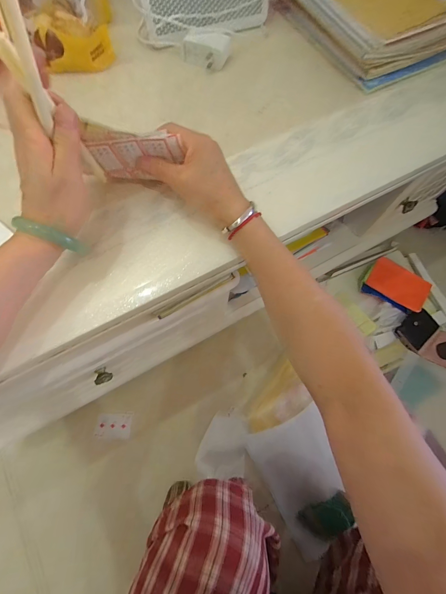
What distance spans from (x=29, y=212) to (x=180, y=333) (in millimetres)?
382

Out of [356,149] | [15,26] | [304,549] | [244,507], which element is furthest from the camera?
[304,549]

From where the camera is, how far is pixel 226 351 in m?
0.704

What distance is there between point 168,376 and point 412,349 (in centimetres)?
61.7

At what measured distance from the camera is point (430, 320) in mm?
700

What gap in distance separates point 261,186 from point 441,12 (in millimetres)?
390

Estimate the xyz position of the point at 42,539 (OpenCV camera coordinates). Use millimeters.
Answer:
(-395, 532, 598)

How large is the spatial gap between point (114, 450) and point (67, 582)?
257 millimetres

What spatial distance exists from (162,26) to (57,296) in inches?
17.51

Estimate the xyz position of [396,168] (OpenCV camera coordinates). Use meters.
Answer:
(0.240, -0.177, 0.377)

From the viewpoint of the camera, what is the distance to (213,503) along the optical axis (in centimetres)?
30.1

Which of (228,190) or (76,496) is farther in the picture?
(76,496)

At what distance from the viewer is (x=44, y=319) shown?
0.289 meters

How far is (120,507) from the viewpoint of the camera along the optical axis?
0.615 meters

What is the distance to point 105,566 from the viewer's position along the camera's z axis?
1.901ft

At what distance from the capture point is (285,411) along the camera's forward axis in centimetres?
60.5

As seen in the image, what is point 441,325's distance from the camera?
718 millimetres

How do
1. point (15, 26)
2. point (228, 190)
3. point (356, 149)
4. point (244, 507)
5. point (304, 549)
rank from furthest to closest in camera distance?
point (304, 549), point (356, 149), point (244, 507), point (228, 190), point (15, 26)

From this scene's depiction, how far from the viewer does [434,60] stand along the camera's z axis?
17.56 inches

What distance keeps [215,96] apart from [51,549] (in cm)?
94.0

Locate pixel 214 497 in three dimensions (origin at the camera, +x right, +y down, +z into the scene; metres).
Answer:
(-0.010, 0.226, 0.309)

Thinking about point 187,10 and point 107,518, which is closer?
point 187,10

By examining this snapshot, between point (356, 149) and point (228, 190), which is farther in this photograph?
point (356, 149)
